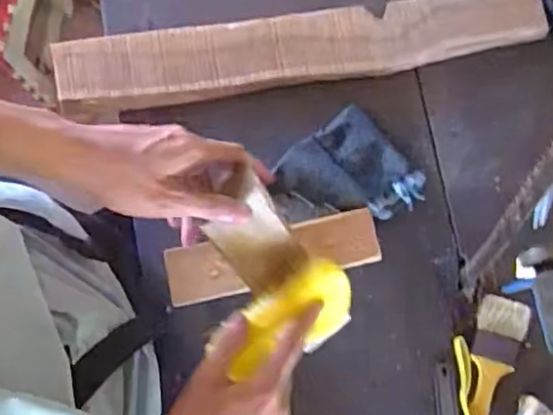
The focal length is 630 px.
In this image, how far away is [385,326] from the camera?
0.63m

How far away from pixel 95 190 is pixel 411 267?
0.34 meters

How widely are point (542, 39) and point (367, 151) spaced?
0.24m

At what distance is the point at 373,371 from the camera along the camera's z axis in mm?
615

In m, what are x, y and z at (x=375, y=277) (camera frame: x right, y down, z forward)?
(0.102, 0.073, 0.644)

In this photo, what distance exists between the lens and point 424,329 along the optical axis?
24.69 inches

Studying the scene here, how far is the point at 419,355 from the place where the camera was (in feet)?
2.03

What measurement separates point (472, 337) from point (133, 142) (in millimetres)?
379

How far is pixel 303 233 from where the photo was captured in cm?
60.3

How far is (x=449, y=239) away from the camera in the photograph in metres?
0.65

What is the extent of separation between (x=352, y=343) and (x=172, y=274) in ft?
0.63

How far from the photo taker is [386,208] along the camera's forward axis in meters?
0.63

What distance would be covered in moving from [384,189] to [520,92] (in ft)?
0.62

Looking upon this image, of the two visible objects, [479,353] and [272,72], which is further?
[272,72]

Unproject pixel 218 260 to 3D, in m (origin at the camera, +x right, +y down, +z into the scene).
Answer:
(-0.054, 0.050, 0.600)

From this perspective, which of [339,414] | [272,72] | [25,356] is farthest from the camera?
[272,72]

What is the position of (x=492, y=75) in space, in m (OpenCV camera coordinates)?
(0.233, -0.141, 0.685)

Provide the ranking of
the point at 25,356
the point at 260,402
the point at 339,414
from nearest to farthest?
the point at 25,356
the point at 260,402
the point at 339,414

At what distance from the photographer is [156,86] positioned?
0.67 metres

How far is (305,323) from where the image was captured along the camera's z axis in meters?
0.50

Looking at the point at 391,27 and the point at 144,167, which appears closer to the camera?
the point at 144,167

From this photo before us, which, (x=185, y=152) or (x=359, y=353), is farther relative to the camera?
(x=359, y=353)

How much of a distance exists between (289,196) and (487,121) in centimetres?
22.8
